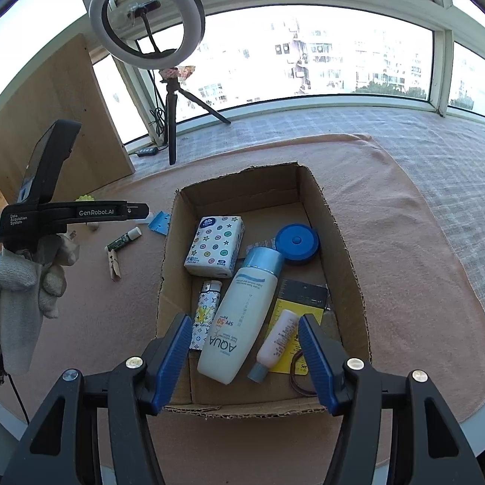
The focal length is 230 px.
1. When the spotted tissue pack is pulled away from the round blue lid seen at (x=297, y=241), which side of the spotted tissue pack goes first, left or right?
left
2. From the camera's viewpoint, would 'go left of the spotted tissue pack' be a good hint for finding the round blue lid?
no
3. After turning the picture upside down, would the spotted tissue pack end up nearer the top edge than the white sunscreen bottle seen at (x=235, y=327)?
no
